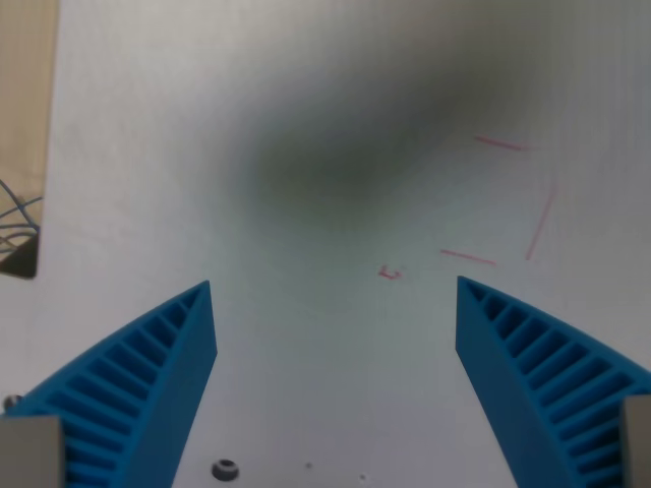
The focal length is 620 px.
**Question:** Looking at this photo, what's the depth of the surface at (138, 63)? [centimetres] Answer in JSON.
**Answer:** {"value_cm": 31.4}

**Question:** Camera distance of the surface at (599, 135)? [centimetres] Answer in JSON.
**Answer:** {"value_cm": 32.8}

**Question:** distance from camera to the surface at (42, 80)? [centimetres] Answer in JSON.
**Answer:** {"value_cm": 32.3}

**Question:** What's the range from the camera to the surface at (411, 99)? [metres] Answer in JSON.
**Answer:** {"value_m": 0.322}

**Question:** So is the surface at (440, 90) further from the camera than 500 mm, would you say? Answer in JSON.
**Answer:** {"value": false}

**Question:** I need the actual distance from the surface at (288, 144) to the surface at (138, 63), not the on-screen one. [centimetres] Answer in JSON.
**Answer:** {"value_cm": 8.5}

